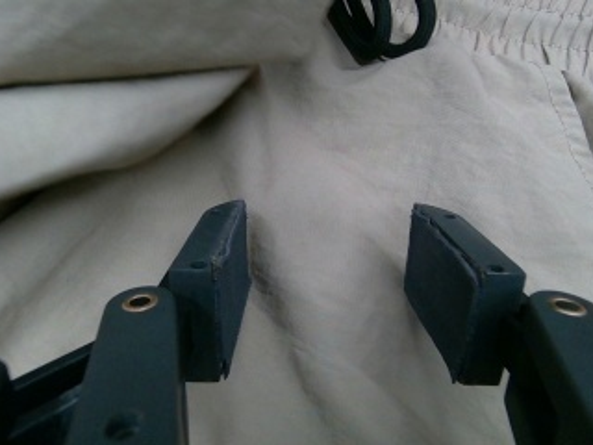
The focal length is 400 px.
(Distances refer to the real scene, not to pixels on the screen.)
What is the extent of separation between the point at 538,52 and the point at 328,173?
0.118 meters

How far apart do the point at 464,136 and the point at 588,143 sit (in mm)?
51

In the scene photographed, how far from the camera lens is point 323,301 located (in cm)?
9.7

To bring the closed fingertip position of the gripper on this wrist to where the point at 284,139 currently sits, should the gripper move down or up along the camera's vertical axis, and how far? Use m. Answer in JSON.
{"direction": "up", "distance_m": 0.034}

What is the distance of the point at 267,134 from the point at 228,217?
0.051 m

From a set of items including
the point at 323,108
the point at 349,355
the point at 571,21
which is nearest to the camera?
the point at 349,355

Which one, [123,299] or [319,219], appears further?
[319,219]

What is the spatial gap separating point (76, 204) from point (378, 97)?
0.346 ft

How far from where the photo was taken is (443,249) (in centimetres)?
8.0

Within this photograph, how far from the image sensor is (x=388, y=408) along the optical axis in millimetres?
99

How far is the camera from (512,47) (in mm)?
171

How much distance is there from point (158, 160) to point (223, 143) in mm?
21

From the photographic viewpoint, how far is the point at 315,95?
14.7 cm

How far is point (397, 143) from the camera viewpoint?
0.441 ft

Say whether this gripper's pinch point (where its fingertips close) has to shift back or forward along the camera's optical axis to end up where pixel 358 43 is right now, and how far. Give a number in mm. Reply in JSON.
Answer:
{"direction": "forward", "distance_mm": 48}

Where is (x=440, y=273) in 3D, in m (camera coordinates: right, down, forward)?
(0.029, 0.010, 0.082)

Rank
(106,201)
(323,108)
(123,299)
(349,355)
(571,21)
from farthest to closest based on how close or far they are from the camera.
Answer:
(571,21)
(323,108)
(106,201)
(349,355)
(123,299)

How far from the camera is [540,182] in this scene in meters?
0.134

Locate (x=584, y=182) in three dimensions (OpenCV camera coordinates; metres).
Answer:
(0.098, -0.014, 0.136)

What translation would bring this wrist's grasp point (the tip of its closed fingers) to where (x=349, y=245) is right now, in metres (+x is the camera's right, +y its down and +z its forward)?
(0.005, 0.000, -0.008)

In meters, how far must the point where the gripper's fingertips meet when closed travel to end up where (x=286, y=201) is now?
0.017

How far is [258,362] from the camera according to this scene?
0.310ft

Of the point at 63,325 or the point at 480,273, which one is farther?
the point at 63,325

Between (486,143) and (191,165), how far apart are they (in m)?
0.098

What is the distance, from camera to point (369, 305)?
0.097 metres

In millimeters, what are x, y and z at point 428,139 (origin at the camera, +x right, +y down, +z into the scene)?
(45, -28, 135)

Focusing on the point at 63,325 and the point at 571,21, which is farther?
the point at 571,21
